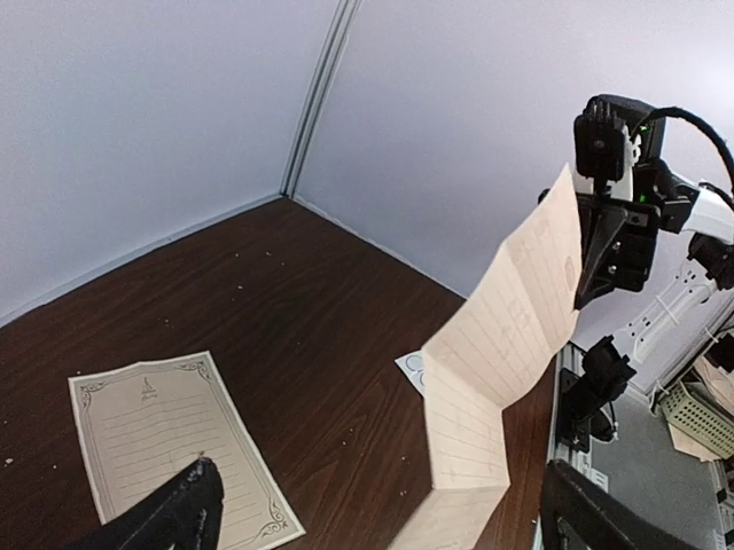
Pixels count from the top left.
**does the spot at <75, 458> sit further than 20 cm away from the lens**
yes

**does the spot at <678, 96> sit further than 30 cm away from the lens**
yes

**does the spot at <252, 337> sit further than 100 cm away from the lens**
no

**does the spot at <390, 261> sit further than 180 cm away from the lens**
no

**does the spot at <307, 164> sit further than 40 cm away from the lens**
yes

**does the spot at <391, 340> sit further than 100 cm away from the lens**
no

